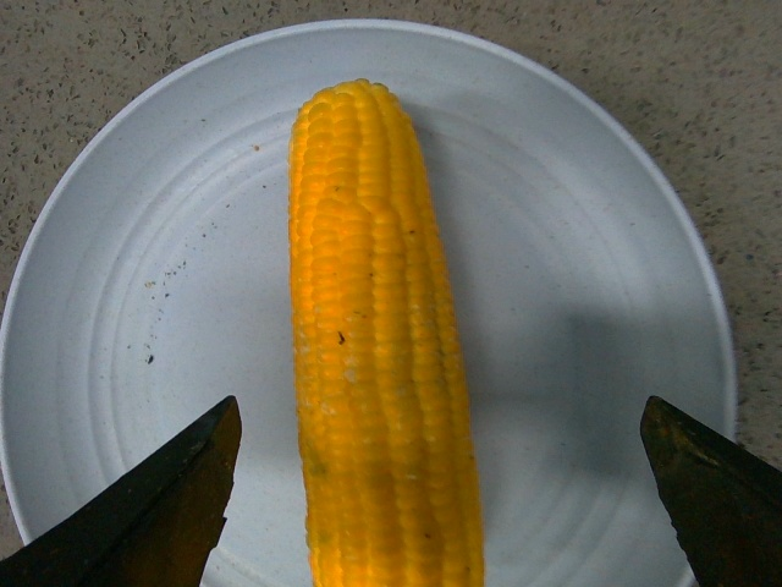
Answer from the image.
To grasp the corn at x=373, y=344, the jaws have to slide left.
